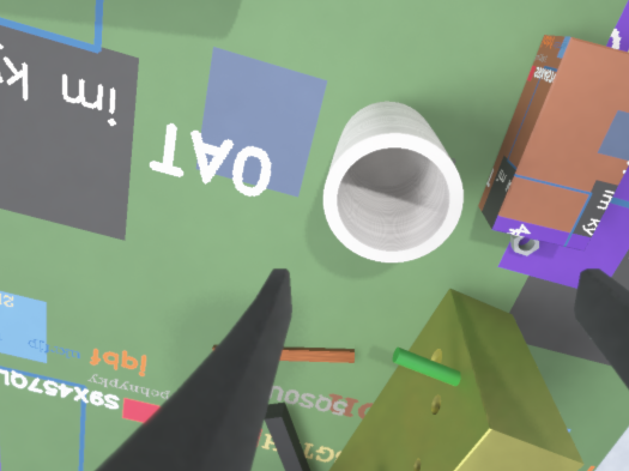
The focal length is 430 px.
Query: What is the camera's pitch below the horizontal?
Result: Approximately 62 degrees
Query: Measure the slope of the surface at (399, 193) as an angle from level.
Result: Approximately 88 degrees
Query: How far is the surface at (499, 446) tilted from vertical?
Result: Approximately 90 degrees
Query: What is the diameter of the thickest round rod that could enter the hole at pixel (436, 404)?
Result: Approximately 0.009 m
